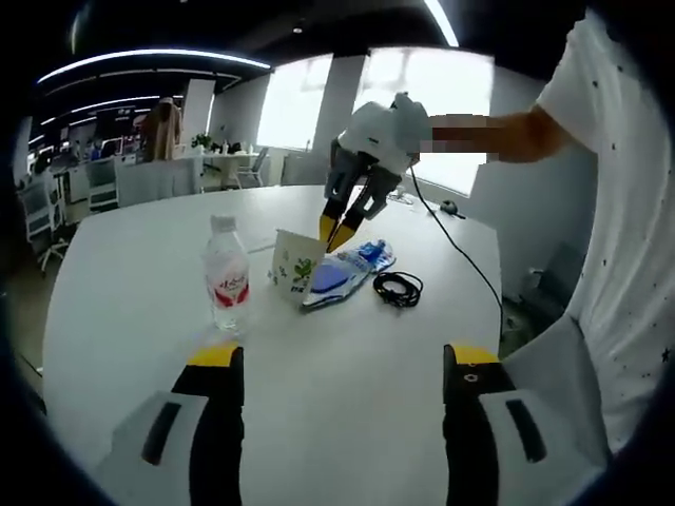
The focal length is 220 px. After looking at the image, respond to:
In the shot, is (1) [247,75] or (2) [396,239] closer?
(2) [396,239]

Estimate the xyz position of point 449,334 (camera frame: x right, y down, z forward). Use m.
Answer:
(0.204, 0.162, 0.369)

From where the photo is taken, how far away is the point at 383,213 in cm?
109.7

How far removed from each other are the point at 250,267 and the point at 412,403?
1.303 ft

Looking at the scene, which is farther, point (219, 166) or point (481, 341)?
point (219, 166)

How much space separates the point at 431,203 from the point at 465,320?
1.67m

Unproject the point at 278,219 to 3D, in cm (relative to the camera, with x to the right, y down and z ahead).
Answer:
(-21.9, -10.4, 72.5)

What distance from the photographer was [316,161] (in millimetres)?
2270

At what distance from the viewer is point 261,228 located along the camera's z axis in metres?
0.63

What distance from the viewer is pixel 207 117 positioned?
408.6 centimetres

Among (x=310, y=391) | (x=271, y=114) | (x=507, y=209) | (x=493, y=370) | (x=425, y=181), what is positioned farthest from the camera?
(x=271, y=114)

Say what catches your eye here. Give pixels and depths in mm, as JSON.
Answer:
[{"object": "paper cup", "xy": [296, 267], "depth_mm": 259}]

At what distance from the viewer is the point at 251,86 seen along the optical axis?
377.0 centimetres

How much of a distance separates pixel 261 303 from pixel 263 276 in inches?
3.16

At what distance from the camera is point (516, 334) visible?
1485 mm

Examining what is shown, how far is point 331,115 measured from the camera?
2826 millimetres

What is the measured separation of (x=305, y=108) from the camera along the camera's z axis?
3136 mm

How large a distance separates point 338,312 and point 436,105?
2.66m
